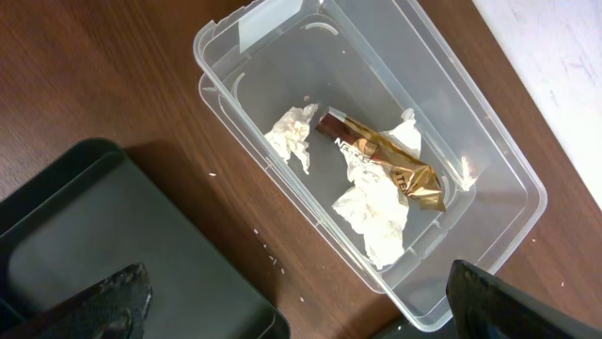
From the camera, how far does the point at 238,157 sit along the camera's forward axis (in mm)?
335

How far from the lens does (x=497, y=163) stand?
322mm

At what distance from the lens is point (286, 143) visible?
0.310m

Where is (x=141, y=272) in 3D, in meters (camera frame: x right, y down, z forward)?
(-0.048, 0.031, 0.091)

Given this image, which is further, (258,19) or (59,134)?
(59,134)

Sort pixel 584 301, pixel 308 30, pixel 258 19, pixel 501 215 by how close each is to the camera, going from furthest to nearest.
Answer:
pixel 584 301 → pixel 308 30 → pixel 501 215 → pixel 258 19

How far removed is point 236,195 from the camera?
1.093 feet

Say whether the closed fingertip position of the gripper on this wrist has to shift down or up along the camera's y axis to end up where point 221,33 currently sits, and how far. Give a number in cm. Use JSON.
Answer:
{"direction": "up", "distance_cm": 14.4}

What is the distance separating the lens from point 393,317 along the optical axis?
36.9 centimetres

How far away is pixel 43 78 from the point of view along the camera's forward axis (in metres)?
0.296

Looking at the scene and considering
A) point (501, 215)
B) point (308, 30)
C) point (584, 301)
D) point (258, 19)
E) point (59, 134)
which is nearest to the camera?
point (258, 19)

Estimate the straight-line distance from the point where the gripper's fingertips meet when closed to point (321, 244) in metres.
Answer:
0.263

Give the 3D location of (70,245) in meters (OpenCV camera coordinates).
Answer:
(-0.226, 0.072, 0.294)

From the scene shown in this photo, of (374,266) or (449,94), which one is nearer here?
(449,94)

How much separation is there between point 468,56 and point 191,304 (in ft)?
1.510

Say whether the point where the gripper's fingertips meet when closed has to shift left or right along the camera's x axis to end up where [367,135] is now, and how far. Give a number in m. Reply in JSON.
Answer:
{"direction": "right", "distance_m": 0.071}

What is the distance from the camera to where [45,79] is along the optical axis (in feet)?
0.970

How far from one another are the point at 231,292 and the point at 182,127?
183 mm

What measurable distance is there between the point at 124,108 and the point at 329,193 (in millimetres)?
235

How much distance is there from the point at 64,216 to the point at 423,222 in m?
0.391

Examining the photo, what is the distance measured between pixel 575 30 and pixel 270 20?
0.342m

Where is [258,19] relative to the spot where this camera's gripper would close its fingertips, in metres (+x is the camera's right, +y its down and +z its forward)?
(-0.038, -0.168, 0.175)

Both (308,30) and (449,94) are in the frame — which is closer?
(449,94)

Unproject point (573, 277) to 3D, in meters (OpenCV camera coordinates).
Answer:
(0.391, 0.153, 0.436)

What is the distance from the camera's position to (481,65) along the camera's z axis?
16.28 inches

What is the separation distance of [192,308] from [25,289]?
152mm

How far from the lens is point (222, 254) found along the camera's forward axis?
325mm
